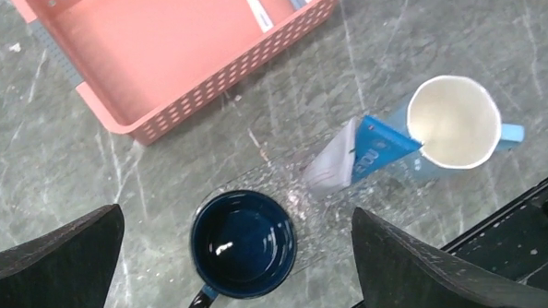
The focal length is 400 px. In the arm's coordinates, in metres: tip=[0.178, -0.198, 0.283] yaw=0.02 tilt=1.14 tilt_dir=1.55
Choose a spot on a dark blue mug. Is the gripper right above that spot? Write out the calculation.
Dark blue mug: pixel (244, 245)
Going straight down, the gripper lands at: (226, 251)
Error right in the image ≈ 0.018 m
Error up in the image ≈ 0.006 m
Image right, in the arm's axes = (cos(yaw), sin(yaw)) = (cos(0.02), sin(0.02)) = (1.000, 0.020)
Image up, in the arm's axes = (-sin(yaw), cos(yaw)) = (-0.020, 1.000)
Move = error right · image right + error up · image up = 0.018 · (1.000, 0.020) + 0.006 · (-0.020, 1.000) = (0.018, 0.006) m
New position = tip + move = (0.178, -0.198) + (0.018, 0.006) = (0.196, -0.192) m
Length of the move = √(0.018² + 0.006²) = 0.019 m
Lined up (within 0.02 m)? 0.019 < 0.02, so yes
